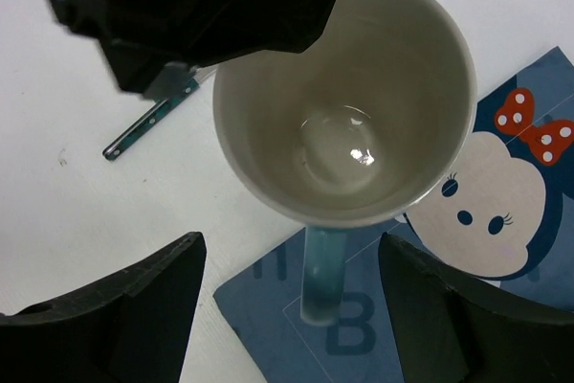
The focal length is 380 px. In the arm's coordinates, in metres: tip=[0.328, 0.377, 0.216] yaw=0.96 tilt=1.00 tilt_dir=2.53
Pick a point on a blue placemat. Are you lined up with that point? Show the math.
Blue placemat: at (510, 219)
Going straight down, the gripper lands at: (292, 241)
Error right in the image ≈ 0.204 m
Error up in the image ≈ 0.019 m
Image right, in the arm's axes = (cos(yaw), sin(yaw)) = (cos(0.96), sin(0.96)) = (0.574, 0.819)
Image up, in the arm's axes = (-sin(yaw), cos(yaw)) = (-0.819, 0.574)
Move = error right · image right + error up · image up = 0.204 · (0.574, 0.819) + 0.019 · (-0.819, 0.574) = (0.102, 0.178) m
Target = tip + move = (0.328, 0.377) + (0.102, 0.178) = (0.430, 0.555) m
Distance to move = √(0.102² + 0.178²) = 0.205 m
Lined up (within 0.02 m)? 0.205 ≥ 0.02, so no
